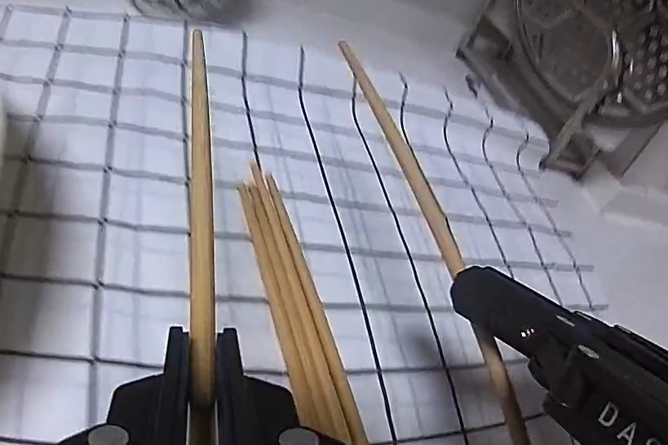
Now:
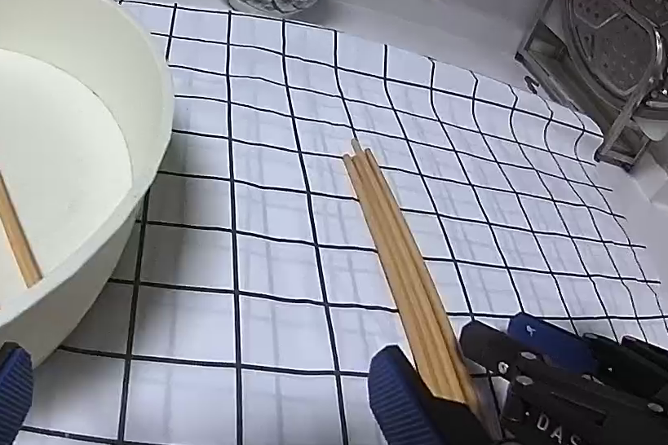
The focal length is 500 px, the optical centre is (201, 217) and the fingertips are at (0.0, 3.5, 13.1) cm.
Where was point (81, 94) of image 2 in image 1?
out of view
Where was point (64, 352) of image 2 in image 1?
out of view
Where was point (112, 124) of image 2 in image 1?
out of view
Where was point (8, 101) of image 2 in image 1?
out of view
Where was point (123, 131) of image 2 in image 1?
out of view
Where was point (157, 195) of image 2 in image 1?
[17, 243]
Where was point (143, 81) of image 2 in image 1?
out of view
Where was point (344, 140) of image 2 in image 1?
[243, 165]
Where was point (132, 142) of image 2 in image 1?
out of view
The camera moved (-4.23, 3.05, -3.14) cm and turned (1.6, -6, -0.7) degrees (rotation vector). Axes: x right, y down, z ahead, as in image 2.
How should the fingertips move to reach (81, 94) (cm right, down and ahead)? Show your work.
Same point in image 1: out of view, so can't triangulate
Depth ≈ 28.6 cm
Right of the camera ≈ -7.2 cm
Down from the camera ≈ -7.3 cm
From the fingertips = (right, down, depth) − fingertips = (-7.2, -7.3, 28.6) − (0.0, 3.5, 13.1) = (-7.2, -10.8, 15.5) cm
Between the fingers? no
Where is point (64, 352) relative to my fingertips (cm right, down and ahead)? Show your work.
Same point in image 1: out of view, so can't triangulate
Depth ≈ 20.2 cm
Right of the camera ≈ -5.8 cm
Down from the camera ≈ 5.7 cm
From the fingertips = (right, down, depth) − fingertips = (-5.8, 5.7, 20.2) − (0.0, 3.5, 13.1) = (-5.8, 2.2, 7.1) cm
Between the fingers? no
